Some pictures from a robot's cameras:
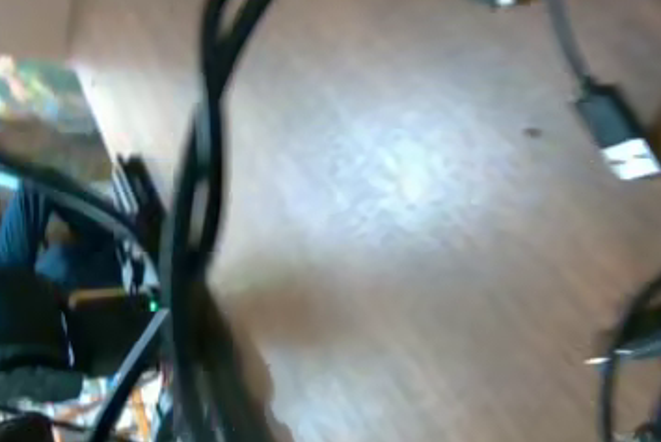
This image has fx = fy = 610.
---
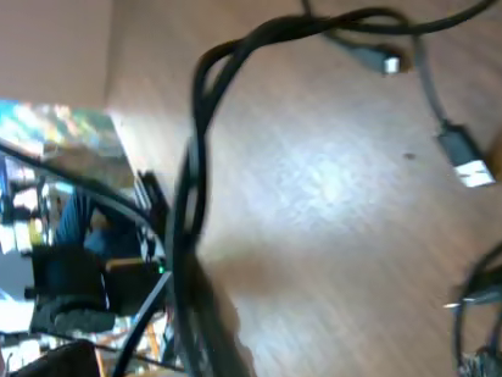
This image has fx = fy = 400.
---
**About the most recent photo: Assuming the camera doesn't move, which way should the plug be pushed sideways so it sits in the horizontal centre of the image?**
Left

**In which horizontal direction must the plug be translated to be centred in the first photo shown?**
Left

